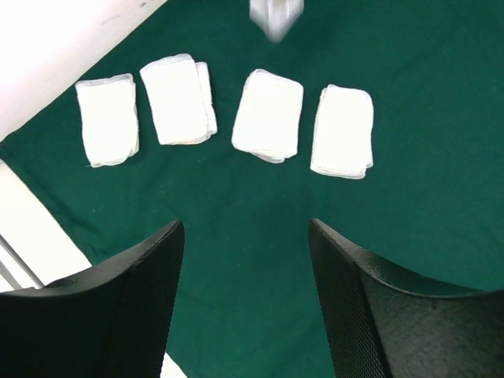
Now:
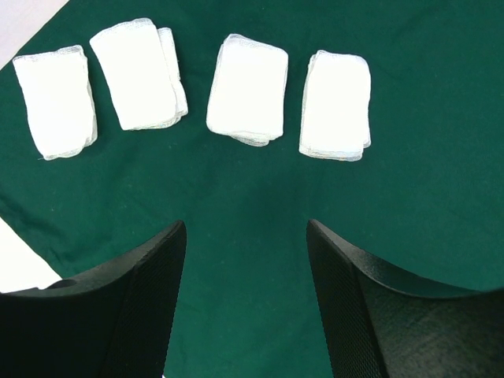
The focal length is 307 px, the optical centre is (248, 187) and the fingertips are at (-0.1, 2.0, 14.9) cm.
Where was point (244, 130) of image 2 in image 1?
[263, 148]
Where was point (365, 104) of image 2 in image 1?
[368, 131]
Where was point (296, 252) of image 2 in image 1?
[305, 258]
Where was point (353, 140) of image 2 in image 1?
[356, 160]
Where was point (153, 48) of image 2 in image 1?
[191, 78]
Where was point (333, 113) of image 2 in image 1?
[341, 137]
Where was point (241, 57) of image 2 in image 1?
[264, 88]
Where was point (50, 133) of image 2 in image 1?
[100, 144]
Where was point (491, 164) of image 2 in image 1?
[480, 187]
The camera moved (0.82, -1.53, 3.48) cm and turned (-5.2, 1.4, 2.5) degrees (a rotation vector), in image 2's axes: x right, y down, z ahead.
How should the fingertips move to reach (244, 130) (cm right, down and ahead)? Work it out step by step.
Match in image 1: (263, 148)
Lens distortion: small
Without the rotation = (263, 148) rotated by (5.2, -1.4, -2.5) degrees = (253, 119)
Disparity in y = 119 - 130 = -11 px
Pixels from centre = 119 - 187 = -68 px
Depth = (focal length * move down - pixels from centre * move ahead) / disparity = (307 * (-1.53) - (-68) * 3.48) / (-11) = (-469.71 - (-236.64)) / (-11) = -233.07 / (-11) = 21.2 cm
Right of the camera = (x - centre x) * depth / focal length = (244 - 248) * 21.2 / 307 = -0.3 cm
Down from the camera = (y - centre y) * depth / focal length = (130 - 187) * 21.2 / 307 = -3.9 cm
Offset = (right, down, depth) - fingertips = (-0.3, -3.9, 21.2) - (-0.1, 2.0, 14.9) = (-0.2, -5.9, 6.3) cm
Is that point where the fingertips would close? no
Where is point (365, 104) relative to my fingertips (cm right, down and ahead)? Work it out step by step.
Match in image 1: (368, 131)
Lens distortion: small
Without the rotation = (368, 131) rotated by (5.2, -1.4, -2.5) degrees = (359, 97)
Disparity in y = 97 - 104 = -7 px, too small to triangulate
Depth ≈ 22.4 cm
Right of the camera = (x - centre x) * depth / focal length = (365 - 248) * 22.4 / 307 = 8.5 cm
Down from the camera = (y - centre y) * depth / focal length = (104 - 187) * 22.4 / 307 = -6.1 cm
Offset = (right, down, depth) - fingertips = (8.5, -6.1, 22.4) - (-0.1, 2.0, 14.9) = (8.6, -8.1, 7.5) cm
Is that point where the fingertips would close? no
